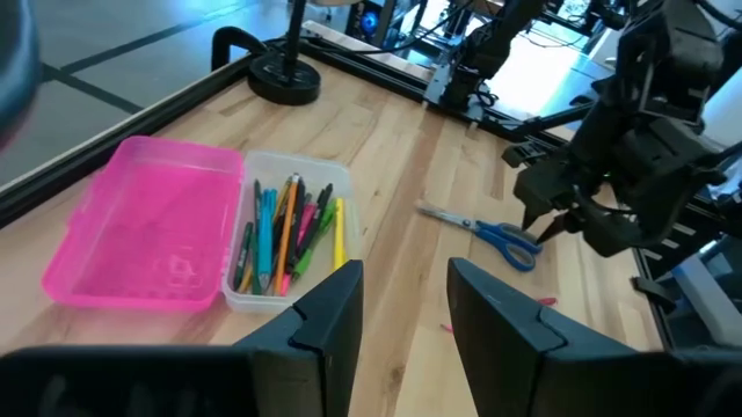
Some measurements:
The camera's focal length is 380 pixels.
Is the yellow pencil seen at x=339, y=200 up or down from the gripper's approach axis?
down
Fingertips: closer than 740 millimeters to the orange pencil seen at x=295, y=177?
Yes.
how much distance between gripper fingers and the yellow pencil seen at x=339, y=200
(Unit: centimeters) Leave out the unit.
37.5
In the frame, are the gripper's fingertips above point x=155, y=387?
Yes.
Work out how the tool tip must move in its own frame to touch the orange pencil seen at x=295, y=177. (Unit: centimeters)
left by 11.1; down by 6.7; forward by 36.8
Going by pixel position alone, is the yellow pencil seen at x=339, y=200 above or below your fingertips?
Above.
